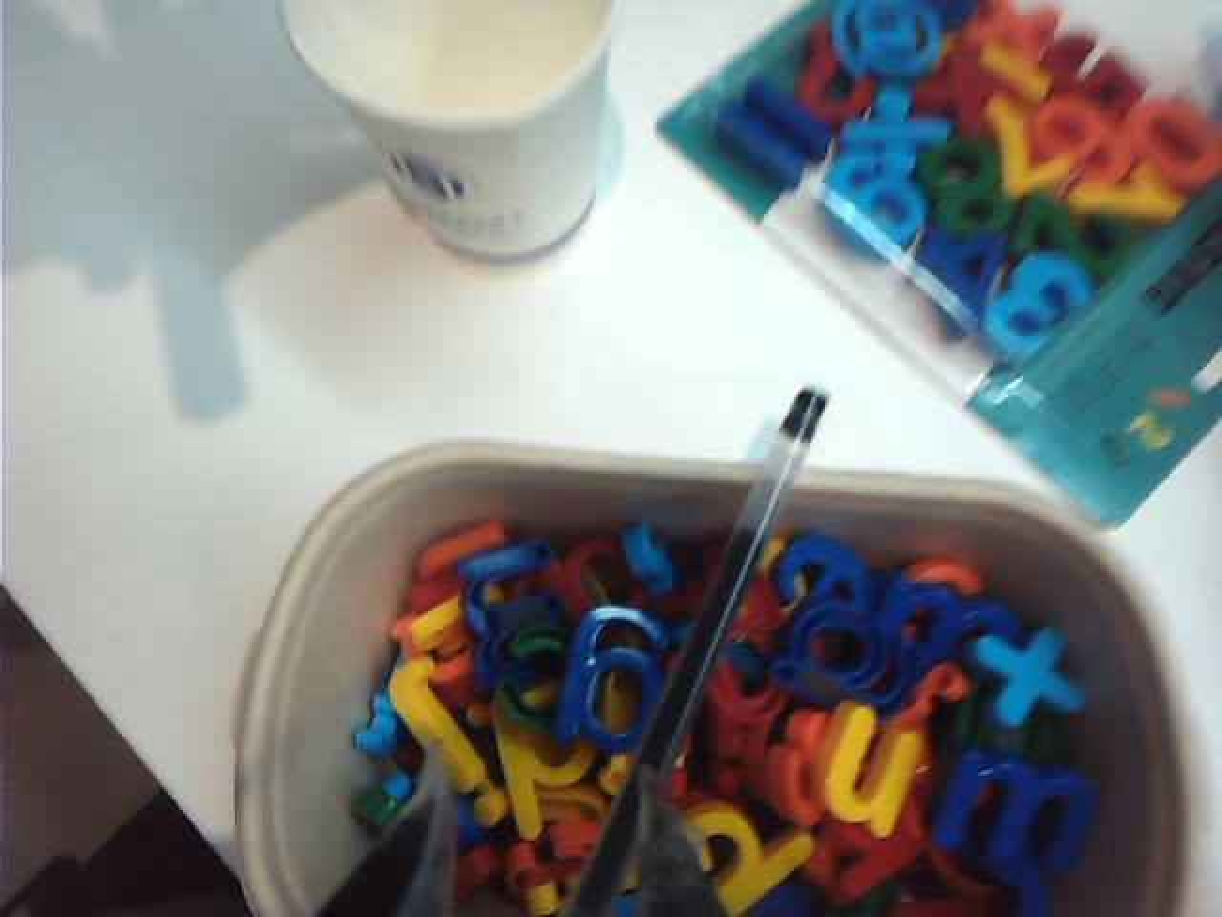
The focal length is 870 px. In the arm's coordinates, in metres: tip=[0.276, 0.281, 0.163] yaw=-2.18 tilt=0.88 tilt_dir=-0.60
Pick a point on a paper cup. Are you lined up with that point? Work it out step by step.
Paper cup: at (472, 96)
Where the gripper would land, going straight down: (590, 776)
Gap right in the picture ≈ -0.042 m
Gap up in the picture ≈ 0.189 m
Picture right, in the arm's axes = (cos(yaw), sin(yaw)) = (cos(-2.18), sin(-2.18)) = (-0.572, -0.820)
Picture up, in the arm's axes = (-sin(yaw), cos(yaw)) = (0.820, -0.572)
Move = gap right × picture right + gap up × picture up = -0.042 × (-0.572, -0.820) + 0.189 × (0.820, -0.572) = (0.179, -0.074) m
Target = tip + move = (0.276, 0.281) + (0.179, -0.074) = (0.455, 0.207) m
Length of the move = √(0.179² + (-0.074)²) = 0.194 m
Lined up (within 0.02 m)? 0.194 ≥ 0.02, so no
